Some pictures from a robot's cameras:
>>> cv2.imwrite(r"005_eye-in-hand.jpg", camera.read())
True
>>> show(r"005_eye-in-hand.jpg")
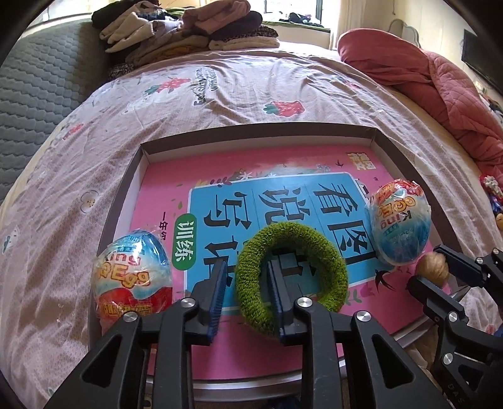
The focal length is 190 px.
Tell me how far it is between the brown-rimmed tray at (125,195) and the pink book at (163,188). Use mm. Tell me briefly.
Around 41 mm.
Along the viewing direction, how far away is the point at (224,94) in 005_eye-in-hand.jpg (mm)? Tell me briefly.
Looks like 300 mm.
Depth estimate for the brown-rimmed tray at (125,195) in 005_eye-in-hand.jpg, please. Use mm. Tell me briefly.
The depth is 156 mm.
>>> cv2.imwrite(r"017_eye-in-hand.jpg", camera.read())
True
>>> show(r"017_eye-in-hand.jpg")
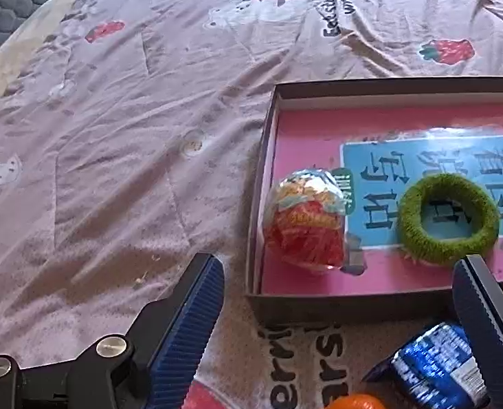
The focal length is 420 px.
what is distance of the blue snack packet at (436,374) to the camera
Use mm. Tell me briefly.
Its depth is about 194 mm.
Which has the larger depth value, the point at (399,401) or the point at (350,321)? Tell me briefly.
The point at (350,321) is farther.
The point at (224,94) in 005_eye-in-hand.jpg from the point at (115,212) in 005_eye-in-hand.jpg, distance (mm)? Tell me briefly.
roughly 277 mm
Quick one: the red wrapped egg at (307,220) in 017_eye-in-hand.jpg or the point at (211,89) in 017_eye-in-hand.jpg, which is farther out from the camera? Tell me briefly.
The point at (211,89) in 017_eye-in-hand.jpg is further.
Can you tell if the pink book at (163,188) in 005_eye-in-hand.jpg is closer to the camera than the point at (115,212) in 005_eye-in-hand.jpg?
no
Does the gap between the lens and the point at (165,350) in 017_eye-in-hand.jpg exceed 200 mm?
no
